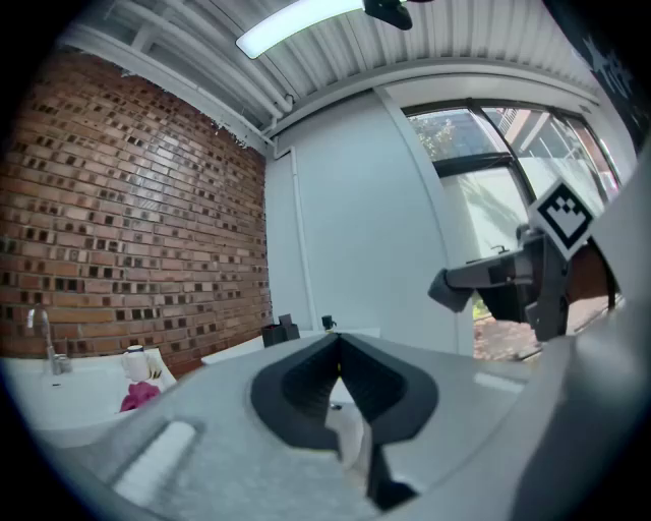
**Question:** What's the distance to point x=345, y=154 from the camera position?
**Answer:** 39.0 inches

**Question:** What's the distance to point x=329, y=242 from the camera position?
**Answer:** 38.9 inches

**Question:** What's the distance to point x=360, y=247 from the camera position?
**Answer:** 35.6 inches

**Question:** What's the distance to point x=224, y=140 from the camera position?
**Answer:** 35.0 inches

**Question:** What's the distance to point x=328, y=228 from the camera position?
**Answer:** 39.4 inches

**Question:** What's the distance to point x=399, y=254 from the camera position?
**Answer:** 32.0 inches

